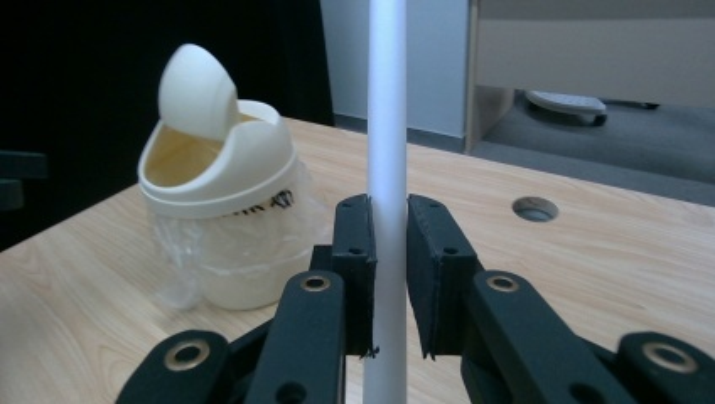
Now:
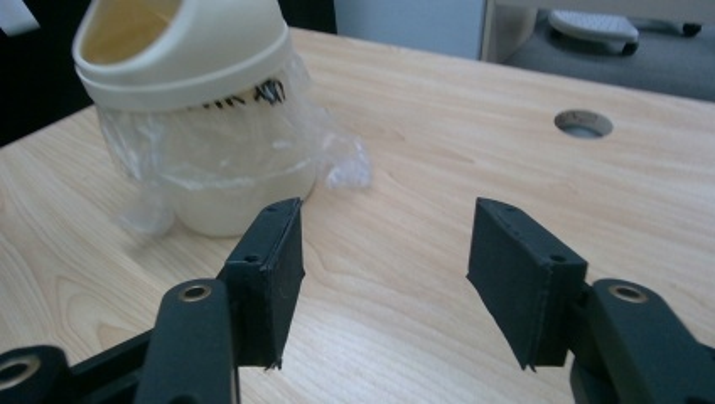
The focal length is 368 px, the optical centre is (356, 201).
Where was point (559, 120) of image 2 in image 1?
[517, 205]
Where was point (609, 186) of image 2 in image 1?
[553, 263]
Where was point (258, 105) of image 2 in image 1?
[274, 210]
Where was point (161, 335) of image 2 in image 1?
on the gripper
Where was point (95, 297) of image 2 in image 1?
[132, 363]
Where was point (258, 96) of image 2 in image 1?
[274, 204]
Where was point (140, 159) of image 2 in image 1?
[182, 251]
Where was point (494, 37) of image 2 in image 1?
[477, 112]
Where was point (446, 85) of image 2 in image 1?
[424, 173]
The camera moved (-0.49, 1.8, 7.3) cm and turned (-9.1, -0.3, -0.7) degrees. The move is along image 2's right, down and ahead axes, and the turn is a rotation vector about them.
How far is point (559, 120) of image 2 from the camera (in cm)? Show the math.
Same point in image 1: (517, 205)
Lens distortion: small
Without the rotation = (517, 205) rotated by (9.1, 0.3, 0.7) degrees = (521, 148)
Shift in x = 521 - 559 = -38 px
Pixels from centre = 521 - 356 = 165 px
Depth = (focal length · move right - pixels from centre · move ahead) / shift = (368 · (-0.49) - 165 · 7.3) / (-38) = (-180.32 - 1204.5) / (-38) = -1384.82 / (-38) = 36.4 cm
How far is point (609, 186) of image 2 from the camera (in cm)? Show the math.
Same point in image 1: (553, 263)
Lens distortion: small
Without the rotation = (553, 263) rotated by (9.1, 0.3, 0.7) degrees = (552, 206)
Shift in x = 552 - 609 = -57 px
Pixels from centre = 552 - 356 = 196 px
Depth = (focal length · move right - pixels from centre · move ahead) / shift = (368 · (-0.49) - 196 · 7.3) / (-57) = (-180.32 - 1430.8) / (-57) = -1611.12 / (-57) = 28.3 cm
